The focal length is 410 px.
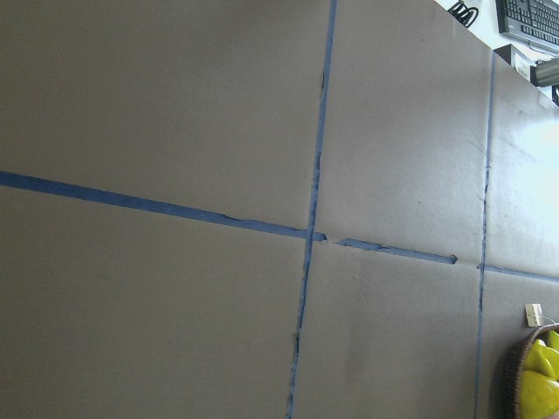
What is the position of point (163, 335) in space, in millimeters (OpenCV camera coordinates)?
(-100, 107, 350)

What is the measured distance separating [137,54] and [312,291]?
0.964ft

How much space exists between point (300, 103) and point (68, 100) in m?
0.237

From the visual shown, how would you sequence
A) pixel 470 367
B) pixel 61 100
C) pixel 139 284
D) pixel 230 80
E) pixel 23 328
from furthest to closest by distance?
1. pixel 470 367
2. pixel 230 80
3. pixel 139 284
4. pixel 61 100
5. pixel 23 328

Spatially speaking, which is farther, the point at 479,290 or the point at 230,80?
the point at 479,290

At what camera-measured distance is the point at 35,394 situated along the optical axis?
29.0 centimetres

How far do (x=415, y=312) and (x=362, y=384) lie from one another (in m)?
0.133

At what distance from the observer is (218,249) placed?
0.385 meters

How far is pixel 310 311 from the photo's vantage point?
0.451 meters

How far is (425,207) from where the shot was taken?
0.594m

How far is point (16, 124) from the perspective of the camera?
291 mm

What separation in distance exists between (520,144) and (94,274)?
0.806m

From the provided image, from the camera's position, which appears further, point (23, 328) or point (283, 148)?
point (283, 148)

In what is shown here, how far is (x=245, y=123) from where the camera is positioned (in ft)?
1.349

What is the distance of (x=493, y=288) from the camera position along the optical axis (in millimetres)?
707

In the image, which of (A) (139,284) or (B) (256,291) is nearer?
(A) (139,284)

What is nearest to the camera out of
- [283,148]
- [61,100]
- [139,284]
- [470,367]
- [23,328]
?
[23,328]

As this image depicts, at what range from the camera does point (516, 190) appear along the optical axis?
0.780 m

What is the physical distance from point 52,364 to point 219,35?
32.1 centimetres

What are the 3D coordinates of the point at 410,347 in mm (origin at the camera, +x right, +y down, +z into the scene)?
(178, 187, 556)

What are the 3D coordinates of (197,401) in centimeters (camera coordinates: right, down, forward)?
(-7.4, 17.2, 36.6)

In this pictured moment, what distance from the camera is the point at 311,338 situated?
45.0 cm

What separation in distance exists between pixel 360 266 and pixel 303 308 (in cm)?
10.2
